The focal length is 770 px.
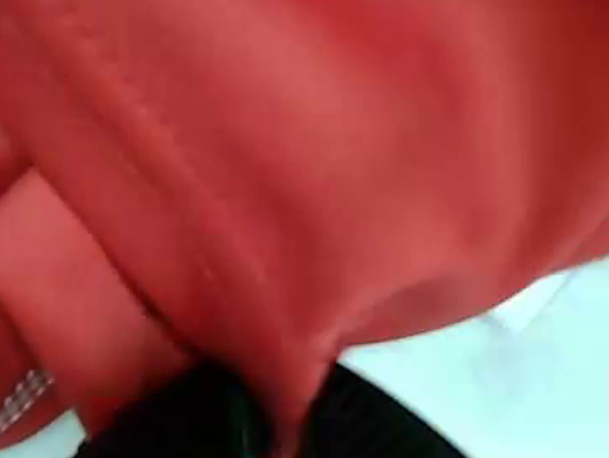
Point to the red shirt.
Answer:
(326, 111)

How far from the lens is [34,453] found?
13.1 centimetres

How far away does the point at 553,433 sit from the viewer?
0.13 metres

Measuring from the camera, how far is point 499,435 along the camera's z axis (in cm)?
13.0

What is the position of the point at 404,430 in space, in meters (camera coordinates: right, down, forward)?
(0.014, 0.028, 0.107)

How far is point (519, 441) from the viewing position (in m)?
0.13

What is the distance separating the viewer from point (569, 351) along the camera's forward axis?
0.405 feet

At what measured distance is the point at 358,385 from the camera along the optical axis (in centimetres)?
11.7

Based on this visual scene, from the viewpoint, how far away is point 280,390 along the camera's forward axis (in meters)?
0.12

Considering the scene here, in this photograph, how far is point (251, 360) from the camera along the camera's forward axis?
0.12 m
